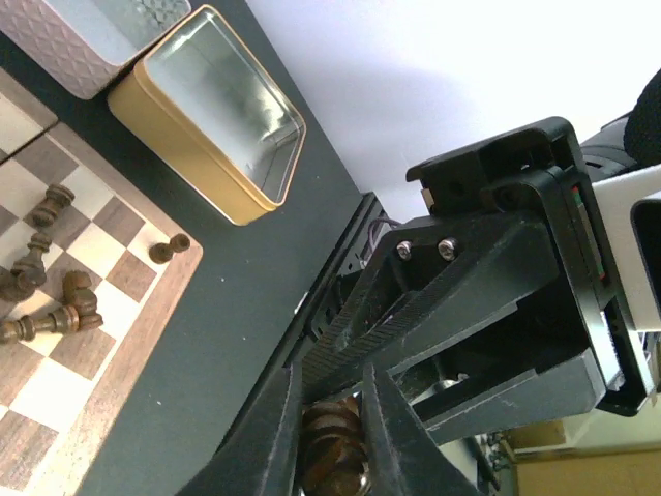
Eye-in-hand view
How far does the camera sit from point x=260, y=386, in cm? Answer in JSON.
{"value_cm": 38.8}
In the actual world, point x=586, y=370 is how far from point x=183, y=133, in cm? Answer in JSON.
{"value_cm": 34.9}
Estimate depth: point x=183, y=133. Give it in cm. Answer in JSON.
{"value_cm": 36.2}
please estimate depth for point x=586, y=370
Give it in cm. Answer in JSON.
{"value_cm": 11.4}
what's the gap in depth from point x=116, y=408 to point x=414, y=36
Give it in cm. Answer in JSON.
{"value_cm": 40.5}
Estimate the camera's range to point x=492, y=120. Give it in cm. Answer in JSON.
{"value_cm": 68.6}
